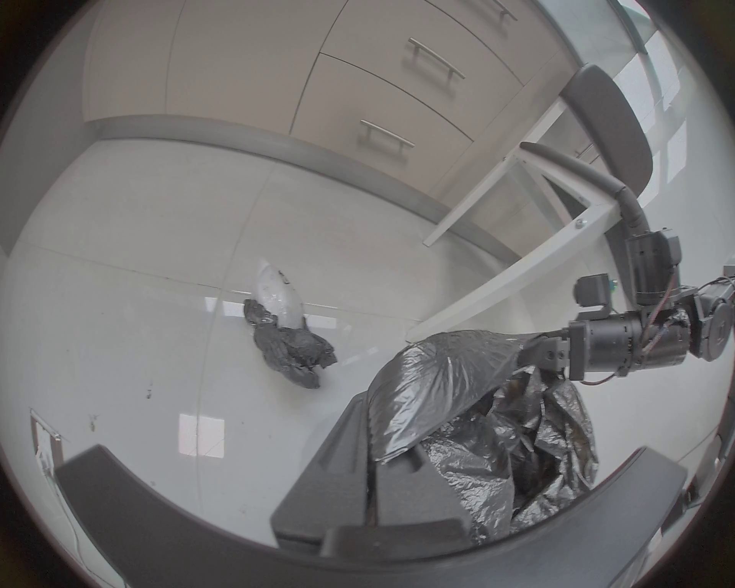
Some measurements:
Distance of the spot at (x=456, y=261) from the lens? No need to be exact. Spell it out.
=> seventy-one centimetres
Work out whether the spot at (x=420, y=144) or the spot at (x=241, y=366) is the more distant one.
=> the spot at (x=420, y=144)
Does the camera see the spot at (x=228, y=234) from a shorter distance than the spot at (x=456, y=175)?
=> yes
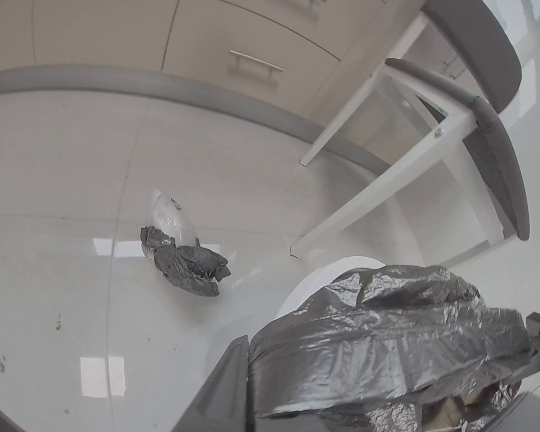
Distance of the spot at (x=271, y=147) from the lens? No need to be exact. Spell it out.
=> sixty-seven centimetres
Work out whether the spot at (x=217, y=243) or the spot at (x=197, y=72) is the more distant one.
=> the spot at (x=197, y=72)
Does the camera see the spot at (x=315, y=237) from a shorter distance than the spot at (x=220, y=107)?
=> yes
